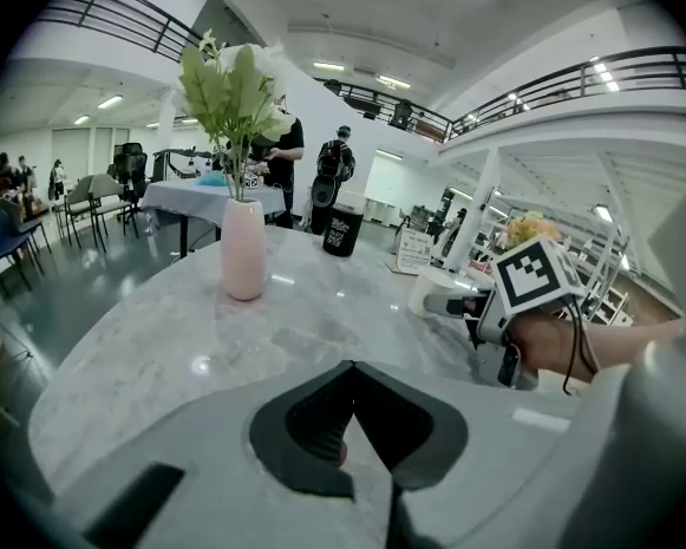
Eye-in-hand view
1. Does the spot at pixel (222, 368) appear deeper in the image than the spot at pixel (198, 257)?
no
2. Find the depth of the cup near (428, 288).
Close to 10.8 inches.
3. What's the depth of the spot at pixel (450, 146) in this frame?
The camera is 128.6 inches from the spot at pixel (450, 146).
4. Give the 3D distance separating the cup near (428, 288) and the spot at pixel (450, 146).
My estimate is 192.9 inches.
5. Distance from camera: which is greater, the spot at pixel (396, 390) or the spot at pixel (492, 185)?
I'd go with the spot at pixel (492, 185).
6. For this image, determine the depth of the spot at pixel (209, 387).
It's about 4.7 inches away.
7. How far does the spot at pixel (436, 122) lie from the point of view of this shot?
135.7 inches.
